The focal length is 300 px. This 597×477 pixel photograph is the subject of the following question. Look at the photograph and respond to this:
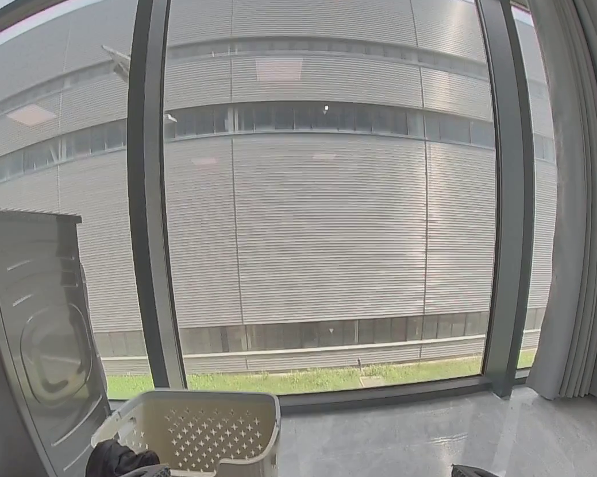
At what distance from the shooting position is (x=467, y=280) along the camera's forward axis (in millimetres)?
1214

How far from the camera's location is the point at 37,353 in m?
0.562

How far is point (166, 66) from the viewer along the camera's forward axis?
3.606ft

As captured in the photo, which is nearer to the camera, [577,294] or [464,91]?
[577,294]

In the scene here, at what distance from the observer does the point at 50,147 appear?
42.71 inches

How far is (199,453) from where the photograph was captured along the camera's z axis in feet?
2.087

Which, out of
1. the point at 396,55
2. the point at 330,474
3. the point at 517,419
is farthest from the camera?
the point at 396,55

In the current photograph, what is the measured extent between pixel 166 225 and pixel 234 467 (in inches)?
36.42

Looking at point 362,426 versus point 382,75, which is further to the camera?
point 382,75

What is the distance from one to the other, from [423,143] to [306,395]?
116.3 centimetres

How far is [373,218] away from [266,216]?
41.4 cm

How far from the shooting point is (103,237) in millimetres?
1091

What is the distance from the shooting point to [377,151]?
3.838 ft

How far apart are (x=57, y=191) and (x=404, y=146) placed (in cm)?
142.4

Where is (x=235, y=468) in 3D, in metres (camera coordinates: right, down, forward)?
(-0.109, 0.373, 0.390)

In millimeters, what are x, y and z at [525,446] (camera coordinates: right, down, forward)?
(816, 676, 711)

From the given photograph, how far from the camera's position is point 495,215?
3.980ft

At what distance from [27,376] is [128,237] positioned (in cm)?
66.7

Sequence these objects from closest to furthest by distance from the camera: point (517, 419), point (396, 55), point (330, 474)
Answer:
point (330, 474)
point (517, 419)
point (396, 55)

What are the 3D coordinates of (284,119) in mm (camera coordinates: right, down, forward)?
(-54, -452, 1138)

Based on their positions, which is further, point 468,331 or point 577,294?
point 468,331

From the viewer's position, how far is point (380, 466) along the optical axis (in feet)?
2.406

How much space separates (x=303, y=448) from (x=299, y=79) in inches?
53.73
